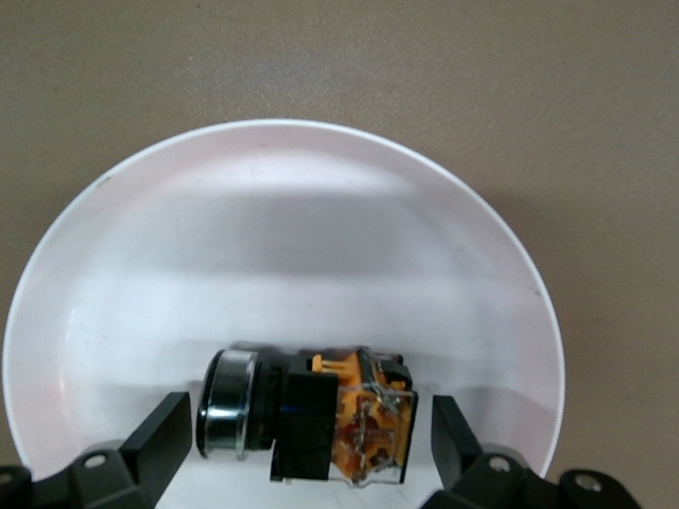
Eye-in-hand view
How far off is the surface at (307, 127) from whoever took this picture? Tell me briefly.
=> 11.7cm from the camera.
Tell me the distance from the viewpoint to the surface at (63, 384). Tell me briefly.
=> 14.6cm, roughly.
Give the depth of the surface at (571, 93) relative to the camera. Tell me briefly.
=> Roughly 13.4cm.
